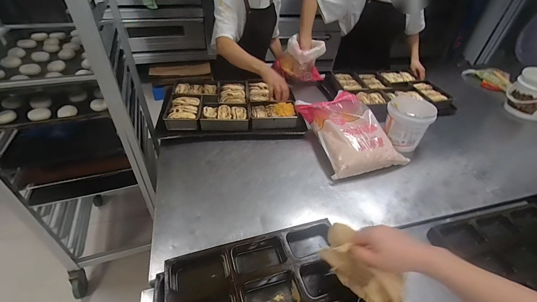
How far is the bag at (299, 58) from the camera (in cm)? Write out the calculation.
Opposite edges: (271, 66), (324, 43)
True size ≈ 29.9 cm
Size in the image = √((324 - 271)² + (66 - 43)²) = 58 px
Focal length ≈ 260 px
Depth = focal length × true size / size in the image = 260 × 29.9 / 58 = 134.0 cm
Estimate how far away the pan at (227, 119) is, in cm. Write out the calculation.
Opposite edges: (199, 118), (249, 119)
True size ≈ 20.3 cm
Size in the image = √((249 - 199)² + (119 - 118)²) = 50 px
Depth = focal length × true size / size in the image = 260 × 20.3 / 50 = 105.6 cm
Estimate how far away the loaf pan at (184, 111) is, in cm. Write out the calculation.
Opposite edges: (163, 117), (198, 116)
True size ≈ 14.5 cm
Size in the image = √((198 - 163)² + (117 - 116)²) = 35 px
Depth = focal length × true size / size in the image = 260 × 14.5 / 35 = 107.7 cm
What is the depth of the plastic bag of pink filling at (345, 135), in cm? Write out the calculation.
Opposite edges: (295, 102), (409, 161)
True size ≈ 49.1 cm
Size in the image = √((409 - 295)² + (161 - 102)²) = 128 px
Depth = focal length × true size / size in the image = 260 × 49.1 / 128 = 99.7 cm
